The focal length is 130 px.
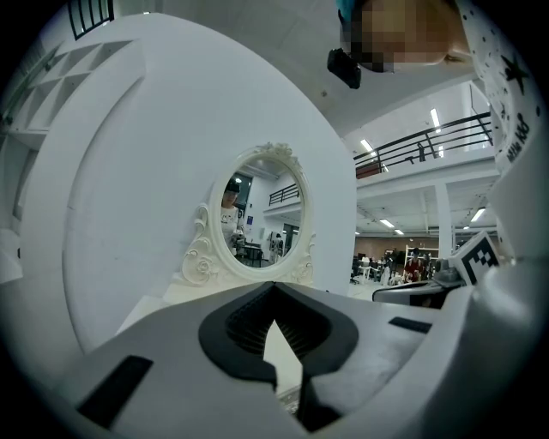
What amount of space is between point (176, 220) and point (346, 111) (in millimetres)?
5097

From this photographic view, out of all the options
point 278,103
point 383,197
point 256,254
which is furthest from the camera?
point 383,197

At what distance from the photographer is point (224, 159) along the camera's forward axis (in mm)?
543

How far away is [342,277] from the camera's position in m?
0.930

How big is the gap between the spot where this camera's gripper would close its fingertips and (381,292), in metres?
0.175

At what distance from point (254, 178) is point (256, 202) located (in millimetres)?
120

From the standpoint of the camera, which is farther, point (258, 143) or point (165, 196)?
point (258, 143)

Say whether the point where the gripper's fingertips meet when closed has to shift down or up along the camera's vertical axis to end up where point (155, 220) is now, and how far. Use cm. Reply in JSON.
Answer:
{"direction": "up", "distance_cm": 5.0}

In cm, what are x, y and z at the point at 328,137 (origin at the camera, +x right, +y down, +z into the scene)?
(48.3, -72.1, 97.3)

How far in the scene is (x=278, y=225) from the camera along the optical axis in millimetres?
672

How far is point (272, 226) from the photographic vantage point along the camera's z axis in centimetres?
65.5

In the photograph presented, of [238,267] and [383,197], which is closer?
[238,267]

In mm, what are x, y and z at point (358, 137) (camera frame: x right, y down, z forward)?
(3324, -3251, 4076)

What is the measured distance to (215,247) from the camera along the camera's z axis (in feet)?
1.581

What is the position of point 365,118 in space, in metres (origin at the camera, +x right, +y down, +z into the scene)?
(2.859, -3.149, 2.908)

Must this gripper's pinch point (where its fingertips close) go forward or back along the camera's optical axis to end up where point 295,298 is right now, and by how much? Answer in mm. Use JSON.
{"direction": "back", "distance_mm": 30}

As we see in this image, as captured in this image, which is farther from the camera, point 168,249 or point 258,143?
point 258,143

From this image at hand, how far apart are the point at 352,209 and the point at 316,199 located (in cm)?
53.3

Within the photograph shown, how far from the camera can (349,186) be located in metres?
1.072

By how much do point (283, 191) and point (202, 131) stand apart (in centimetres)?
50.9

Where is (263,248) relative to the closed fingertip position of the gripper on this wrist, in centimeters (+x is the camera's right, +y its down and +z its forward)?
(-5.7, 8.5, 51.1)

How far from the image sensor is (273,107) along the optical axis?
687mm

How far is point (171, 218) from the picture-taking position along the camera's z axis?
436 mm

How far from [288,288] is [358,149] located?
640.5 cm

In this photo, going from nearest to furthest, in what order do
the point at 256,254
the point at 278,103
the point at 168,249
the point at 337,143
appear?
the point at 168,249
the point at 256,254
the point at 278,103
the point at 337,143

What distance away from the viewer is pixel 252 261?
58.4cm

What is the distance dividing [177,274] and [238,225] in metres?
0.322
